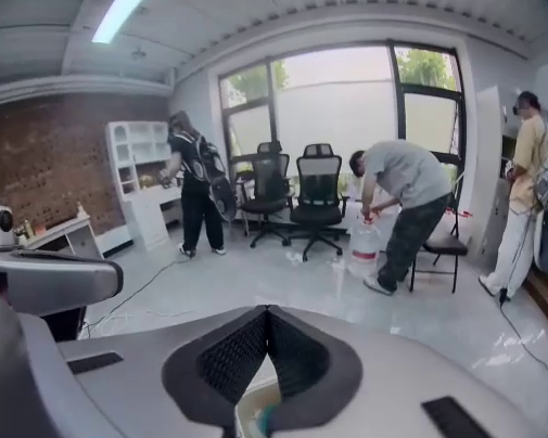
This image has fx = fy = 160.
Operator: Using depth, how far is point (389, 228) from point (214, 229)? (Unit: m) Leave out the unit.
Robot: 1.73
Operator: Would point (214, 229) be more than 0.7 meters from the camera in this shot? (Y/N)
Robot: Y
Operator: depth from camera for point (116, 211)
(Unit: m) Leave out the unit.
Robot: 1.73
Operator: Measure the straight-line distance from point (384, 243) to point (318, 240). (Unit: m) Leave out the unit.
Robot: 0.68
